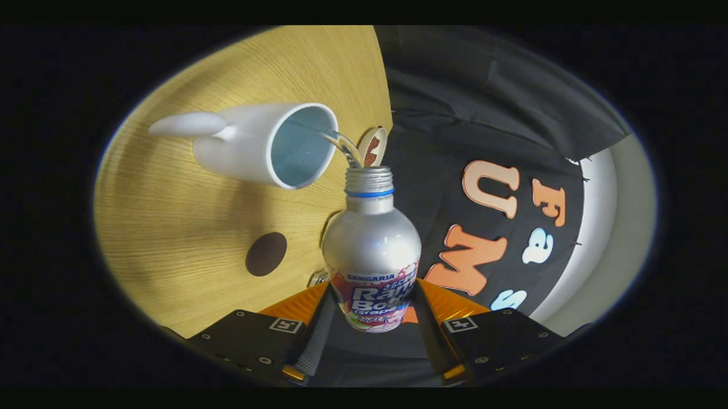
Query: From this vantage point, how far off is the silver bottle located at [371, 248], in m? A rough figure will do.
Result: about 0.10 metres
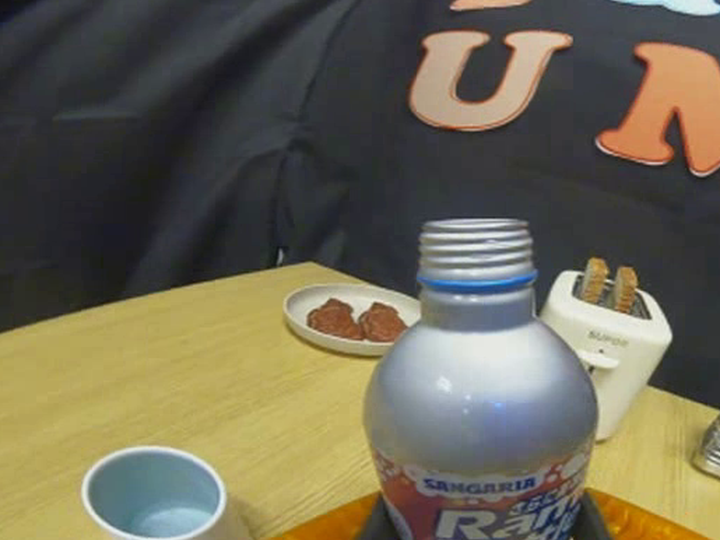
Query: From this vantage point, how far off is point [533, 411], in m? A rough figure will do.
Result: about 0.09 metres
